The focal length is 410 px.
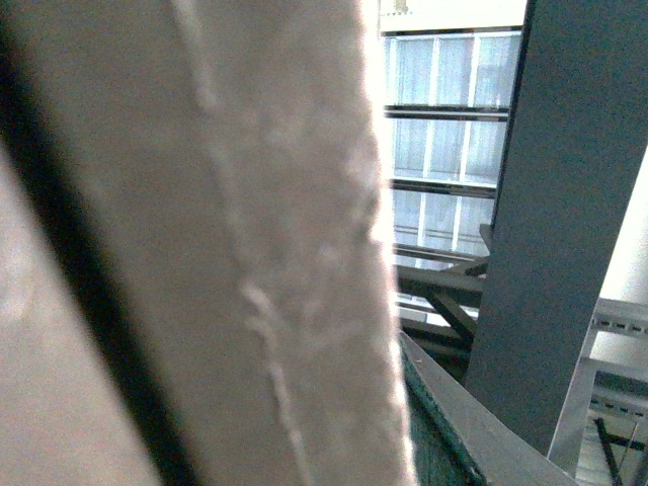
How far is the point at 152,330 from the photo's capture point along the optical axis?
0.066m

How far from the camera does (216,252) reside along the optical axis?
0.063 metres

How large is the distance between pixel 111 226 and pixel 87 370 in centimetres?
2.3

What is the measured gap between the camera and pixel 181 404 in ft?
0.230

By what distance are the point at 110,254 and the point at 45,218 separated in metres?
0.011

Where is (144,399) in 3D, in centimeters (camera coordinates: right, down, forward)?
(-3.1, 2.6, 7.0)

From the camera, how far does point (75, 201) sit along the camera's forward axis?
60mm

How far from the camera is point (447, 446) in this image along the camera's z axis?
0.228 ft

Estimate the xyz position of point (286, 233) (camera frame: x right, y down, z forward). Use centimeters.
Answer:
(-0.6, -0.2, 6.2)

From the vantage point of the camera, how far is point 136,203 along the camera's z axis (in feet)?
0.198

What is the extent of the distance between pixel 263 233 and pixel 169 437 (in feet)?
0.139

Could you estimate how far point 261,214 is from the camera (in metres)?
0.061

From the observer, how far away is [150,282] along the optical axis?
6.4cm

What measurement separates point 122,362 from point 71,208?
2.7cm

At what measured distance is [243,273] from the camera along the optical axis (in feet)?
0.209

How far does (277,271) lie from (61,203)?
3.4cm

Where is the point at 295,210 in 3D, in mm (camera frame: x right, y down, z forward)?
(-4, -6, 61)
